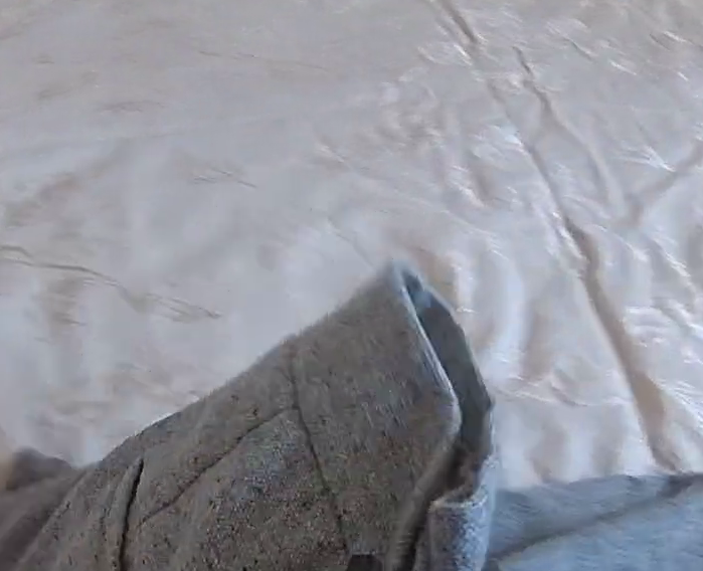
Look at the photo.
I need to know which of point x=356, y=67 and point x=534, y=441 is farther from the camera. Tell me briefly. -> Point x=356, y=67 lies farther out.
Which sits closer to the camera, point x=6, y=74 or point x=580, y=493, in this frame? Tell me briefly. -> Should be point x=580, y=493.
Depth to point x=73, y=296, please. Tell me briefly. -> I'd estimate 17.6 inches.
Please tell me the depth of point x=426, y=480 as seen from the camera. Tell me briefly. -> Its depth is about 5.7 inches.
